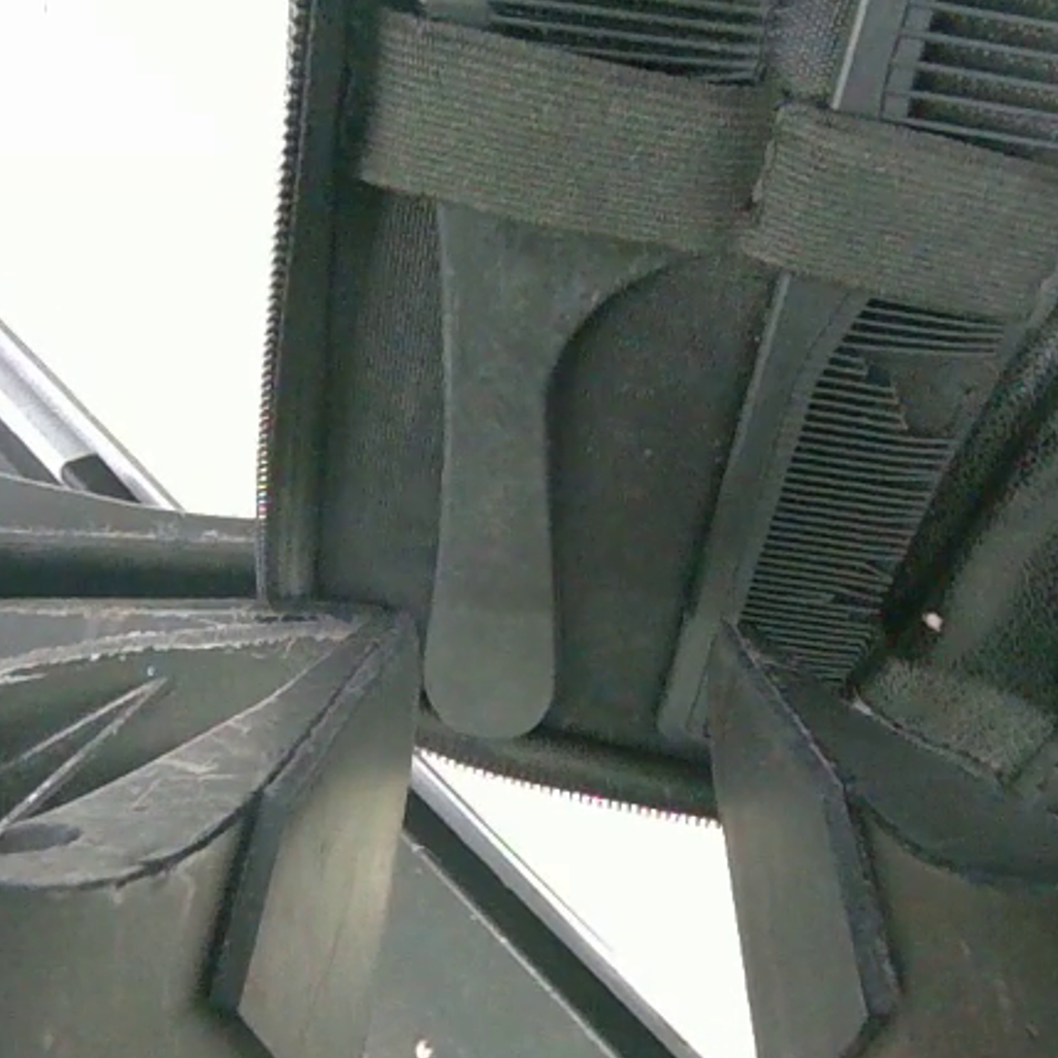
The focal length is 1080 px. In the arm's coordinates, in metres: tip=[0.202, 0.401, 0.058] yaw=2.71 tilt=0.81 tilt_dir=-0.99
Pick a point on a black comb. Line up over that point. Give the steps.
Black comb: pixel (492, 536)
Going straight down, the gripper lands at: (559, 637)
Gap right in the picture ≈ -0.017 m
Gap up in the picture ≈ 0.009 m
Picture right, in the arm's axes = (cos(yaw), sin(yaw)) = (cos(2.71), sin(2.71)) = (-0.908, 0.418)
Picture up, in the arm's axes = (-sin(yaw), cos(yaw)) = (-0.418, -0.908)
Move = gap right × picture right + gap up × picture up = -0.017 × (-0.908, 0.418) + 0.009 × (-0.418, -0.908) = (0.012, -0.015) m
New position = tip + move = (0.202, 0.401) + (0.012, -0.015) = (0.214, 0.386) m
Distance to move = √(0.012² + (-0.015)²) = 0.019 m
Lined up already (within 0.02 m)? 0.019 < 0.02, so yes
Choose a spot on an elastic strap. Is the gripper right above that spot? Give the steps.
Elastic strap: pixel (605, 151)
Going straight down, the gripper lands at: (559, 637)
Gap right in the picture ≈ 0.002 m
Gap up in the picture ≈ 0.065 m
Picture right, in the arm's axes = (cos(yaw), sin(yaw)) = (cos(2.71), sin(2.71)) = (-0.908, 0.418)
Picture up, in the arm's axes = (-sin(yaw), cos(yaw)) = (-0.418, -0.908)
Move = gap right × picture right + gap up × picture up = 0.002 × (-0.908, 0.418) + 0.065 × (-0.418, -0.908) = (-0.029, -0.058) m
New position = tip + move = (0.202, 0.401) + (-0.029, -0.058) = (0.173, 0.343) m
Distance to move = √((-0.029)² + (-0.058)²) = 0.065 m
Lined up (within 0.02 m)? 0.065 ≥ 0.02, so no
